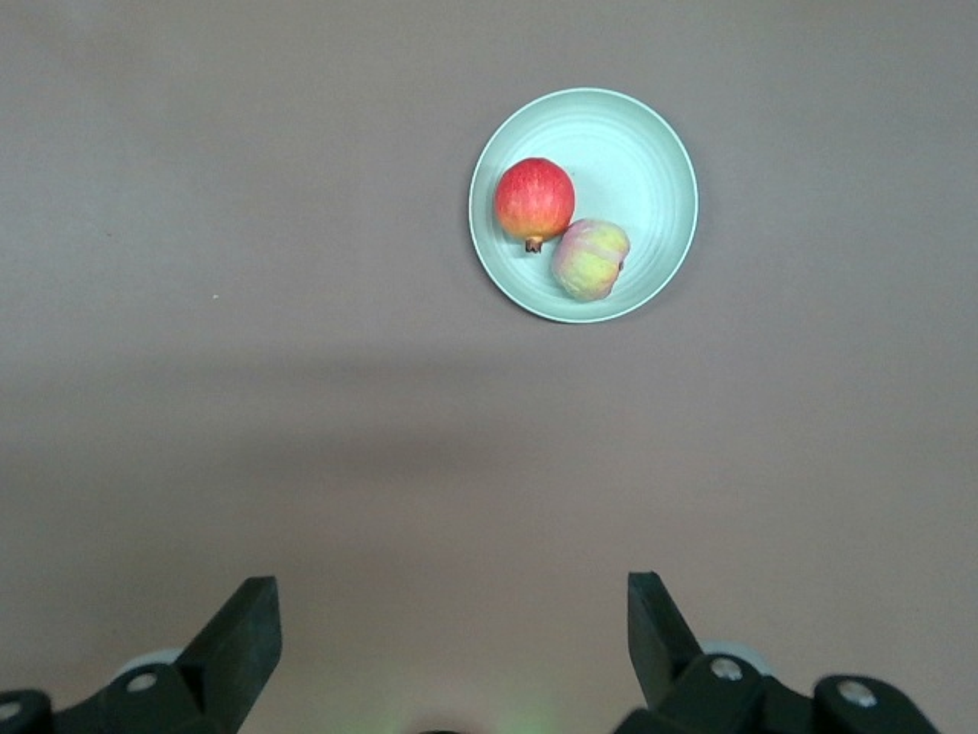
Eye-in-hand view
In reality, the yellow-green fruit at 589,259 is 6.1 cm wide.
The plate is roughly 22.4 cm across.
In reality, the red fruit at 535,191 is 7.5 cm wide.
